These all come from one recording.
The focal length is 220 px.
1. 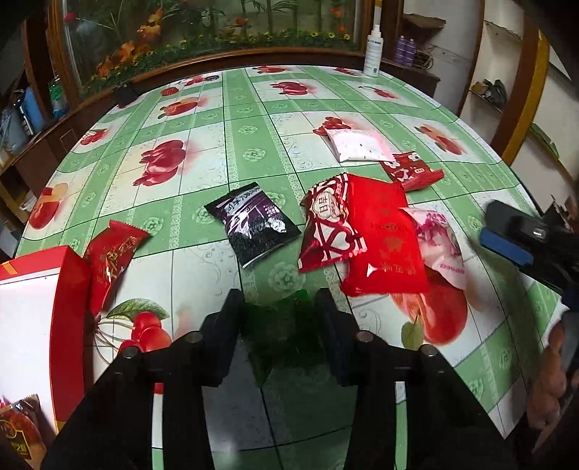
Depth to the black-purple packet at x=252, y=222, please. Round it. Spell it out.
fourteen centimetres
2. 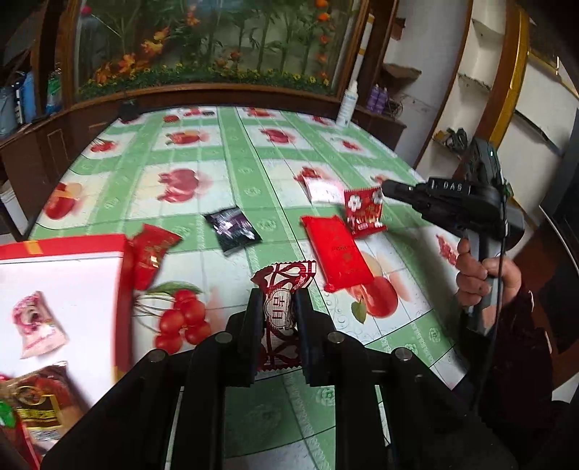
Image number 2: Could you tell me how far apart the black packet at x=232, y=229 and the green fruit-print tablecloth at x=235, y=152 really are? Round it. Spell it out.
twenty-two centimetres
